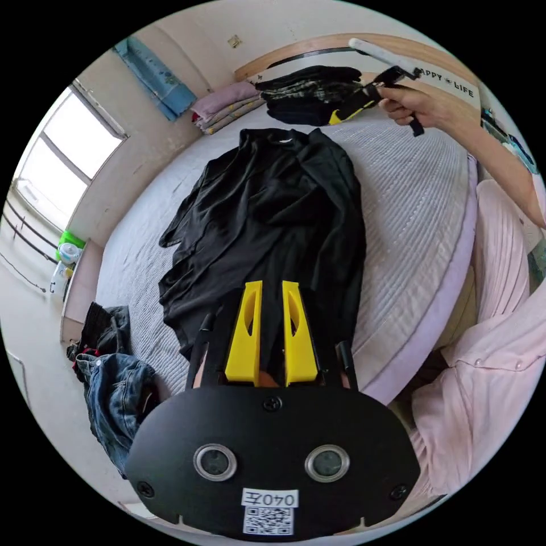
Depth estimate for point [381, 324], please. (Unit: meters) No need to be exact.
approx. 0.21 meters
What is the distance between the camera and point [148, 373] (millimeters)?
approx. 277 millimeters
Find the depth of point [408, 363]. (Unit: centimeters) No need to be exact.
approx. 17 centimeters
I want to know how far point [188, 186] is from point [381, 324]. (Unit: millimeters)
approx. 983 millimeters
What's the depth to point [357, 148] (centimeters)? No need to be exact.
approx. 37 centimeters
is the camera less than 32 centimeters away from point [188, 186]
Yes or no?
no
